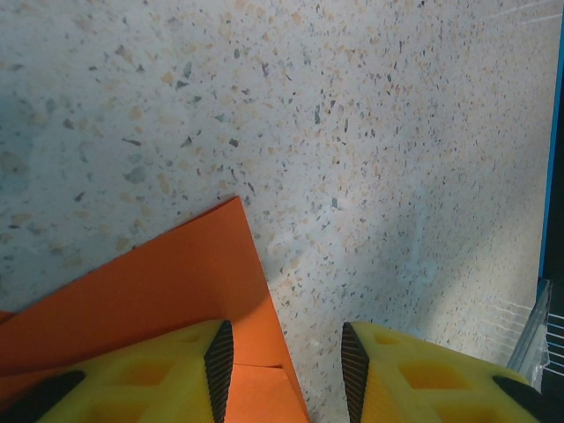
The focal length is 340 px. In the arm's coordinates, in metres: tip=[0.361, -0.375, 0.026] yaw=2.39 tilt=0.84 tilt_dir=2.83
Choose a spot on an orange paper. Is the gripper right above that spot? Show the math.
Orange paper: pixel (151, 300)
Where the gripper would land: (253, 319)
Error right in the picture ≈ -0.031 m
Error up in the picture ≈ 0.015 m
Picture right, in the arm's axes = (cos(yaw), sin(yaw)) = (cos(2.39), sin(2.39)) = (-0.731, 0.683)
Picture up, in the arm's axes = (-sin(yaw), cos(yaw)) = (-0.683, -0.731)
Move = error right × picture right + error up × picture up = -0.031 × (-0.731, 0.683) + 0.015 × (-0.683, -0.731) = (0.012, -0.032) m
New position = tip + move = (0.361, -0.375) + (0.012, -0.032) = (0.373, -0.407) m
Length of the move = √(0.012² + (-0.032)²) = 0.034 m
Lined up (within 0.02 m)? 0.034 ≥ 0.02, so no
